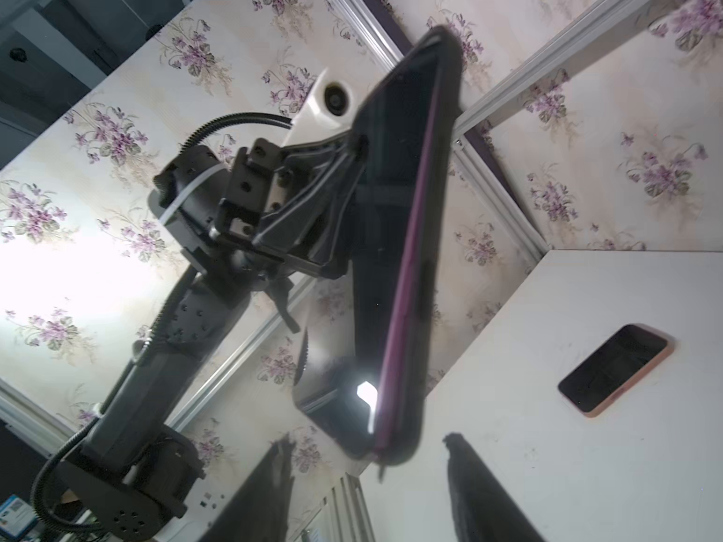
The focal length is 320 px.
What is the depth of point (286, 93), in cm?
70.5
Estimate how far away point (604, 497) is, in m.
0.377
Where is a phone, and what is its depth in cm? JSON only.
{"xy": [632, 352], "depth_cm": 46.0}
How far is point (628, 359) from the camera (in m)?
0.459
